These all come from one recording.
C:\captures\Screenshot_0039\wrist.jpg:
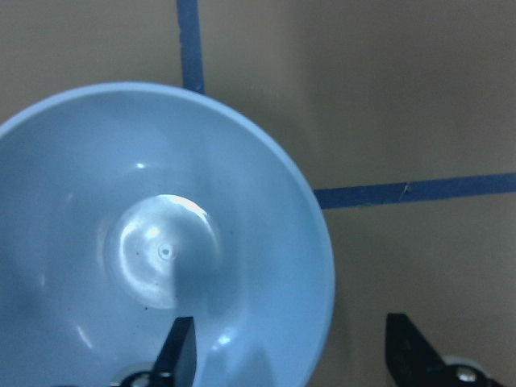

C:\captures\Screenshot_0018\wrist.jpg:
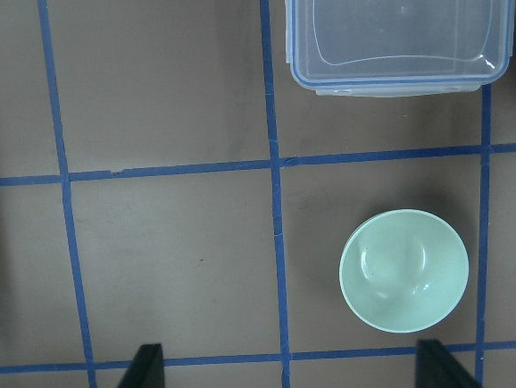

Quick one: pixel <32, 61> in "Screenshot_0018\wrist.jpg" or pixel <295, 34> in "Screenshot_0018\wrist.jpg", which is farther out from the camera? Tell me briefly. pixel <32, 61> in "Screenshot_0018\wrist.jpg"
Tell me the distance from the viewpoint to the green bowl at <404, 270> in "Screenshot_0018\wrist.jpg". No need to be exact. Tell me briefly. Looks like 48 centimetres.
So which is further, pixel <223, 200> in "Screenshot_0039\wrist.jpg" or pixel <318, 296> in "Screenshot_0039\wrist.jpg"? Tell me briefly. pixel <223, 200> in "Screenshot_0039\wrist.jpg"
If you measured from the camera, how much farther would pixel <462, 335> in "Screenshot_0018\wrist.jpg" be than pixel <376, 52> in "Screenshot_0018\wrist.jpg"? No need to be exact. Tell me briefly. Close to 11 centimetres.
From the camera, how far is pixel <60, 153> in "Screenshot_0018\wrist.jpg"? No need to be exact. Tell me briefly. Depth: 48 centimetres.
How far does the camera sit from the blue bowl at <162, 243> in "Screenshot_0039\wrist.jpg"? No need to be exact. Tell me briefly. Roughly 18 centimetres from the viewpoint.
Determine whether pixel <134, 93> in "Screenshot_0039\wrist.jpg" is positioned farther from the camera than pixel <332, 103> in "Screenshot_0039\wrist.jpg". no
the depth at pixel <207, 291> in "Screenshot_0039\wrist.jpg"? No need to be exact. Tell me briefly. Roughly 18 centimetres from the viewpoint.
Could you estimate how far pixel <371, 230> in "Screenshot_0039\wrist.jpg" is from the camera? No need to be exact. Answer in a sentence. I'd say 19 centimetres.
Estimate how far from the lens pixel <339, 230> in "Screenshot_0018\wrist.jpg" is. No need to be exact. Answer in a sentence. That's 48 centimetres.
